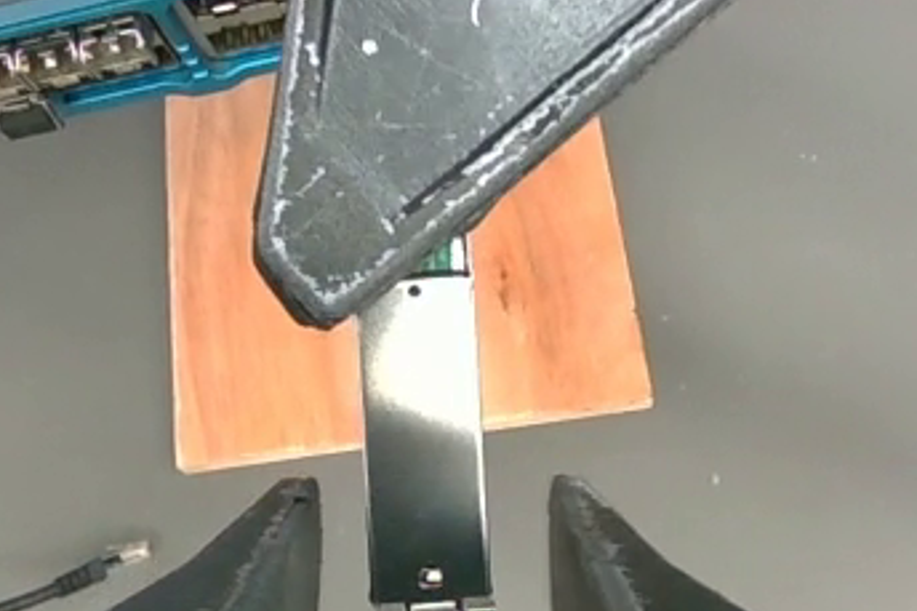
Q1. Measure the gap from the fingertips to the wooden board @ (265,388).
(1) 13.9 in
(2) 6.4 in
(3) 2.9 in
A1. (1) 13.9 in

